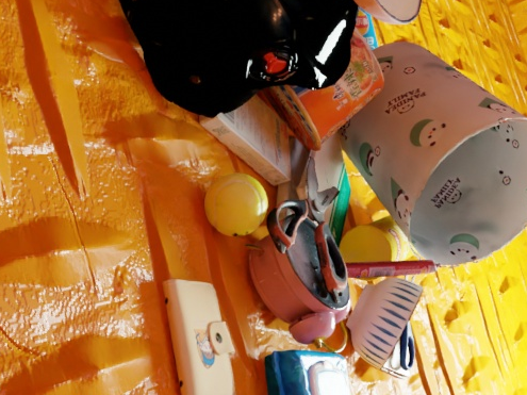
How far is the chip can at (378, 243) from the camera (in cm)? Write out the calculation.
Edge pixels: (347, 267), (410, 246)
Physical span parallel to the image plane: about 9.1 cm
Apparent span = sqrt((410 - 347)^2 + (267 - 246)^2) = 66 px
Focal length: about 980 px
Depth = focal length * physical span / apparent span = 980 * 9.1 / 66 = 135.1 cm
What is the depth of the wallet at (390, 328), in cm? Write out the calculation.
Edge pixels: (393, 277), (393, 376)
Physical span parallel to the image plane: about 13.4 cm
Apparent span = 376 - 277 = 99 px
Depth = focal length * physical span / apparent span = 980 * 13.4 / 99 = 132.6 cm
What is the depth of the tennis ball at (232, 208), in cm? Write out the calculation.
Edge pixels: (203, 204), (268, 204)
Physical span parallel to the image plane: about 6.6 cm
Apparent span = 268 - 203 = 65 px
Depth = focal length * physical span / apparent span = 980 * 6.6 / 65 = 99.5 cm
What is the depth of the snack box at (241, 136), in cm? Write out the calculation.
Edge pixels: (215, 116), (290, 180)
Physical span parallel to the image plane: about 11.3 cm
Apparent span = sqrt((290 - 215)^2 + (180 - 116)^2) = 99 px
Depth = focal length * physical span / apparent span = 980 * 11.3 / 99 = 111.9 cm
